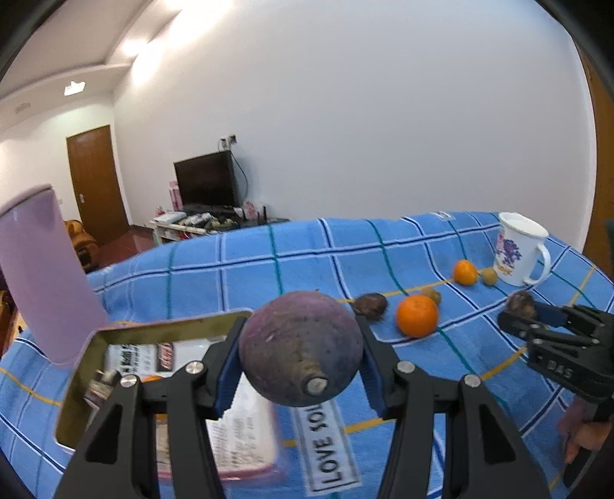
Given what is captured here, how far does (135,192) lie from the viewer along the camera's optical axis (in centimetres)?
283.7

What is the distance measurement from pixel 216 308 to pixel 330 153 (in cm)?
123.1

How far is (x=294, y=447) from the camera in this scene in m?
0.135

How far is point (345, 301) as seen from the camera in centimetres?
28.2

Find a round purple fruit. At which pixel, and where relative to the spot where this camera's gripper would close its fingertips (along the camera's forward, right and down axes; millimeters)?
[299, 357], offset (-58, 0, -4)

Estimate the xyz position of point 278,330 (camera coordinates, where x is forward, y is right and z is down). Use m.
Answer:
(0.080, -0.008, 0.024)

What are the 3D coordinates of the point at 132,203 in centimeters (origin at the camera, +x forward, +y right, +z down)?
(305.0, -277.4, -97.6)

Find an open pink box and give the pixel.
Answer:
(96, 346)

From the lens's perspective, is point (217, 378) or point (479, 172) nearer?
point (217, 378)

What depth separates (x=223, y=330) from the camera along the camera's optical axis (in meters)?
0.225

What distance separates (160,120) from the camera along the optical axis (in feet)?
6.193

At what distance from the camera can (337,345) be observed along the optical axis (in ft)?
0.256

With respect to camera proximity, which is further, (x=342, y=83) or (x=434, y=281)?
(x=342, y=83)

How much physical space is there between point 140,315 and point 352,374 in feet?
1.038

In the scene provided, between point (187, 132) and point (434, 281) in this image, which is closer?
point (434, 281)

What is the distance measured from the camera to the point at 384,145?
1082 millimetres

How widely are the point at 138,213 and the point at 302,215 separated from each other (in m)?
3.053

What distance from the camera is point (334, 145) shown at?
122.6 cm

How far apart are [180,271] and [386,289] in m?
0.287
